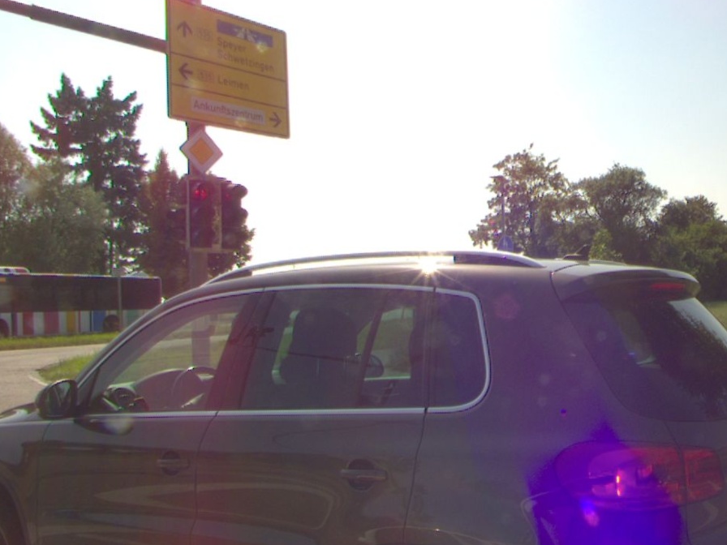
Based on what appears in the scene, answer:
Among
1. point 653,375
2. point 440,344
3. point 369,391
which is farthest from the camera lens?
point 369,391

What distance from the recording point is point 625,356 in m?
2.20

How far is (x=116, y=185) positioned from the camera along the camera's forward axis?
6558cm

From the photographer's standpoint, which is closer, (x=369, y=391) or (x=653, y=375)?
(x=653, y=375)

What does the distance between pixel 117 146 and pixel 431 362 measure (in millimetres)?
66695

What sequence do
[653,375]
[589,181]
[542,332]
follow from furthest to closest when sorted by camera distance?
1. [589,181]
2. [542,332]
3. [653,375]

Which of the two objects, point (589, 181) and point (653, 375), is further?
point (589, 181)

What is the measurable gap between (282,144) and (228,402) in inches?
519

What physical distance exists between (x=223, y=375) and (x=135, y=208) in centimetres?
6605

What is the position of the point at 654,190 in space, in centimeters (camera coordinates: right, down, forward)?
(1849, -508, 4855)

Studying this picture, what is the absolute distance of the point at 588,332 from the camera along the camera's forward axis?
2301mm

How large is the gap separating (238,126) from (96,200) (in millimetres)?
38538

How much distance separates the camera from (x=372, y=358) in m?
2.69

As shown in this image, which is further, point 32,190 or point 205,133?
point 32,190

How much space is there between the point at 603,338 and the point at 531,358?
23cm

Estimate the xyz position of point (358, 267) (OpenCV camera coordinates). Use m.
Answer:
(-0.01, -0.02, 3.01)

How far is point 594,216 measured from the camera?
4786 cm

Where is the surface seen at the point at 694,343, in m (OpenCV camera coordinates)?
(1.08, 0.22, 2.45)

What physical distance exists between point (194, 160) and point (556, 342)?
1314 cm

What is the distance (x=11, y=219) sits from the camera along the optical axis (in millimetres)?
48354

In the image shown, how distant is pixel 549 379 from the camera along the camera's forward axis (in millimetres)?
2250

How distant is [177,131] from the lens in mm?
14982

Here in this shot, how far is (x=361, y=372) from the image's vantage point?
8.85 feet
